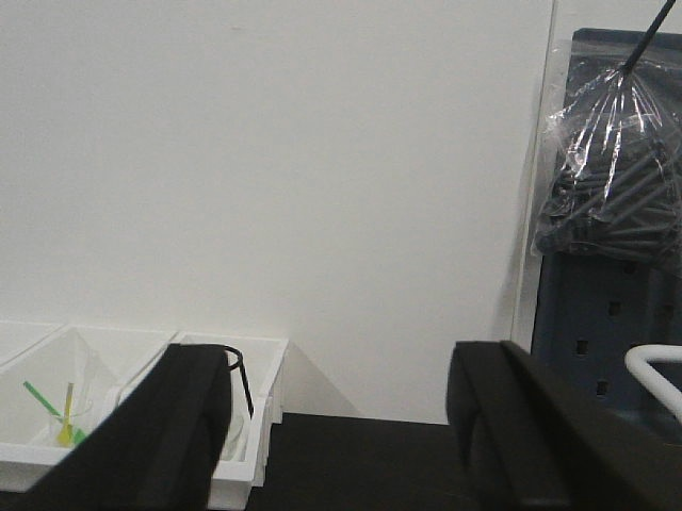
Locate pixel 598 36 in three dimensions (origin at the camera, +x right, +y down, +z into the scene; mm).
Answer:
(316, -247, 641)

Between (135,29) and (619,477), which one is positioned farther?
(135,29)

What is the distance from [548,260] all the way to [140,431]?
68.0cm

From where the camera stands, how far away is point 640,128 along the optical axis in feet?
2.038

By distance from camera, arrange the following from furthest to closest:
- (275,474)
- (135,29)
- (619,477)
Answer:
1. (135,29)
2. (275,474)
3. (619,477)

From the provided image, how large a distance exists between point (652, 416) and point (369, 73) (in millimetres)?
596

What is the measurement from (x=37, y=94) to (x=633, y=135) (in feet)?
2.457

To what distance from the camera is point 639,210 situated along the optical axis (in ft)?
2.014

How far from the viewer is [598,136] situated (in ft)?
2.055

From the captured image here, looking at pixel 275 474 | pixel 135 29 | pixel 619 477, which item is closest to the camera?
pixel 619 477

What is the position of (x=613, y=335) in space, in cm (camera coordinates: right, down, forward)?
(36.5, 12.8, 70.1)

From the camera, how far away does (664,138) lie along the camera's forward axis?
61.6 cm

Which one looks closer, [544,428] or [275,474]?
[544,428]

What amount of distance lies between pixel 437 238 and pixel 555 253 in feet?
0.496

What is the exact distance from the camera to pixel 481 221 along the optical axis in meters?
0.712

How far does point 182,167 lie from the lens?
711 mm

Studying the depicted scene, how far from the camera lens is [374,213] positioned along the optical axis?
715 millimetres

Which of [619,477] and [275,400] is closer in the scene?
[619,477]

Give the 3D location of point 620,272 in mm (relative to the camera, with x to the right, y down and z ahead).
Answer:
(366, 42, 684)

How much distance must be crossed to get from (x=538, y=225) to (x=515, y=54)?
22.4 cm

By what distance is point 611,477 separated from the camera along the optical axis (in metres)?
0.067

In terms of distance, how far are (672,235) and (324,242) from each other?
1.381ft

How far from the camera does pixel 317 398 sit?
76.6 cm
